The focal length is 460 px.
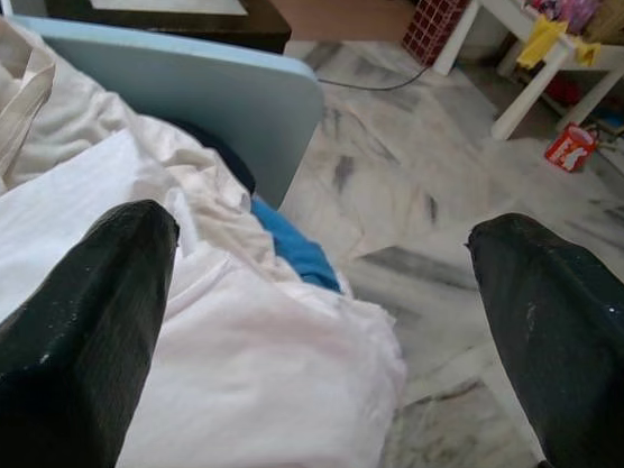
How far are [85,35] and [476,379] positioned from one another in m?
0.979

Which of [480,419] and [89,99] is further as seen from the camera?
[480,419]

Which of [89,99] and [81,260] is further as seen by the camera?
[89,99]

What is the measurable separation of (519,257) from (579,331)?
0.065 ft

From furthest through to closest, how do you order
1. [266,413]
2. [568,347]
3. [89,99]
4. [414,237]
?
[414,237], [89,99], [266,413], [568,347]

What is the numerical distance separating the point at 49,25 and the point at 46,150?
11.6 cm

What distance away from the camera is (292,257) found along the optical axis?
32.4cm

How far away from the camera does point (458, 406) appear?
957 millimetres

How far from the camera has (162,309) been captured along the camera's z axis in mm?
95

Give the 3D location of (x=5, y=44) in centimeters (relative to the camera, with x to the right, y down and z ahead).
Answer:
(-19.4, -12.0, 28.6)

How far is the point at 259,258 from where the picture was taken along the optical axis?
29.8 cm

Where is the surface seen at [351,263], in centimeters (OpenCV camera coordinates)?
(9.7, 7.2, 110.6)

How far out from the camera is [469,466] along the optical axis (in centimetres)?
89.0

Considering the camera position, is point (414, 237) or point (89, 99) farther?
point (414, 237)

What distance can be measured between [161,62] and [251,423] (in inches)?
11.22

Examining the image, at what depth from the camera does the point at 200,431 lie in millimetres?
203

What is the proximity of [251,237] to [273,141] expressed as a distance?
0.564ft

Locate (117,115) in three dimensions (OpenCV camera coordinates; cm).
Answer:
(-13.8, -8.4, 32.1)

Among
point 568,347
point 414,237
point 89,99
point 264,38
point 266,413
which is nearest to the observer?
point 568,347

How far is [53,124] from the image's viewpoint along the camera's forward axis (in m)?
0.286

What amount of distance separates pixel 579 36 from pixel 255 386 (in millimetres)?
1625

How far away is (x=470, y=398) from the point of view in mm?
975

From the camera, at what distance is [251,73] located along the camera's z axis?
39.0 centimetres
